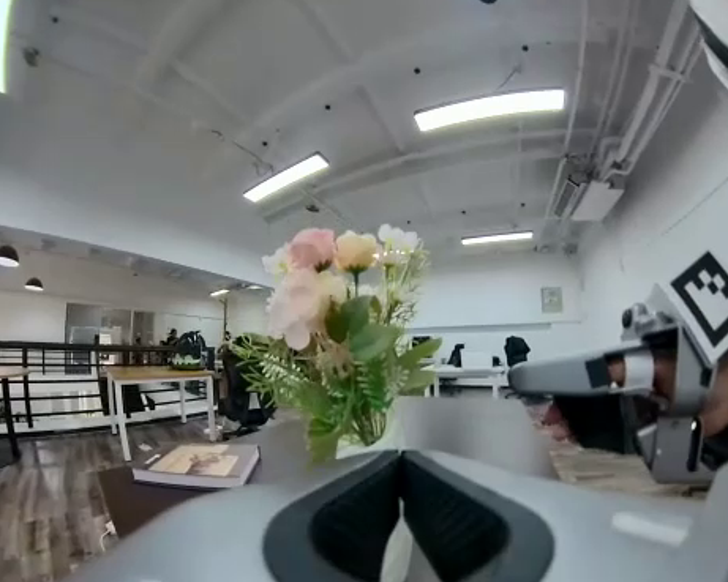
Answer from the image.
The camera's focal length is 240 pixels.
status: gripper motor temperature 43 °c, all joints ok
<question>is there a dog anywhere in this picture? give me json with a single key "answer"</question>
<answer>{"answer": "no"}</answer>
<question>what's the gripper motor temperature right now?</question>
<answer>the gripper motor is at 43 °c.</answer>
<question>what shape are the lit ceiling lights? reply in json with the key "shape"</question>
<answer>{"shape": "rectangular"}</answer>
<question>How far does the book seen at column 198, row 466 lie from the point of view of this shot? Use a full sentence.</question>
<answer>The book seen at column 198, row 466 lies at roughly 33 cm from the camera.</answer>
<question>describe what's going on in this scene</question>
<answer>a gripper is in front of a bunch of pink, peach and white flowers with green leaves, with a book lying off to the left. part of another robot arm or gripper with a black and white marker is on the right. behind them is a big white room with desks, a black railing and bright ceiling lights.</answer>
